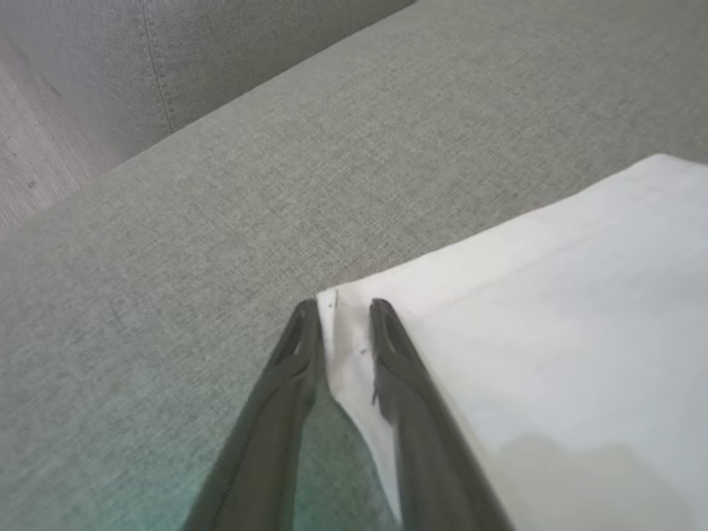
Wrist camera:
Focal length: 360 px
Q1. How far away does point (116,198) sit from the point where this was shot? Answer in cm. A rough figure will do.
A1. 12 cm

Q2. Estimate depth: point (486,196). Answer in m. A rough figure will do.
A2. 0.12 m

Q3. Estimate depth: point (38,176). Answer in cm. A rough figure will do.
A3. 53 cm

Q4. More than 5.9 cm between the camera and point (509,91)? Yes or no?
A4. yes

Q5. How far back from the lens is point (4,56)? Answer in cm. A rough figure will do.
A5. 61 cm

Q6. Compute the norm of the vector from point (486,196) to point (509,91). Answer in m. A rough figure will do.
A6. 0.05 m

